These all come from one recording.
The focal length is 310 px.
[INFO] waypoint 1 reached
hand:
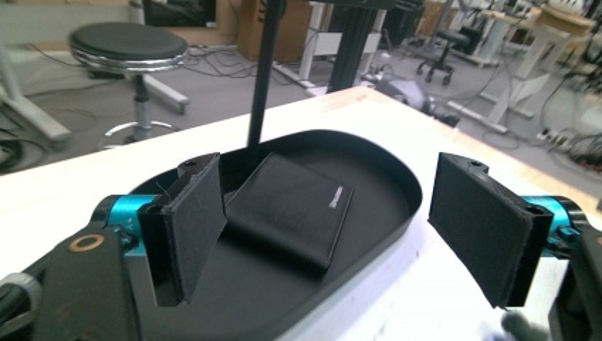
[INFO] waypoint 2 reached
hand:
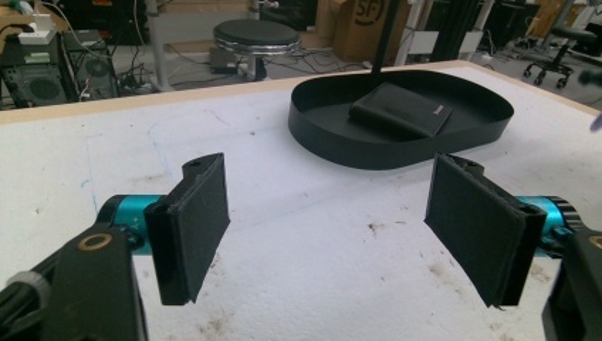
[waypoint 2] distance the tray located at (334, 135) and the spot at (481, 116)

26.3 cm.

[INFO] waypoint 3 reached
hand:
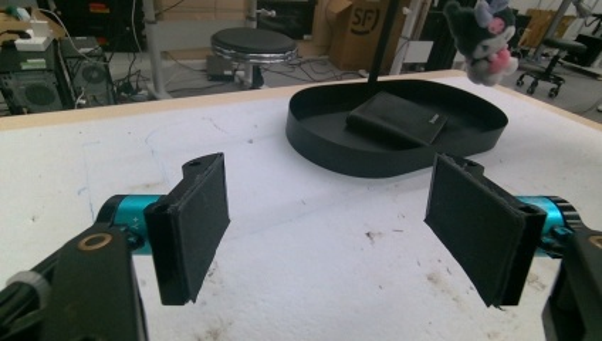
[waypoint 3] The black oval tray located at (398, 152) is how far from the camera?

28.1 cm.

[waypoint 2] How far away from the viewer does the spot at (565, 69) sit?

287.1 cm.

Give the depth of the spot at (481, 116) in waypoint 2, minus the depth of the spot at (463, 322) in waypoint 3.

23.5 cm.

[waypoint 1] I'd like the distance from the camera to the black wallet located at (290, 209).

26.9 cm.

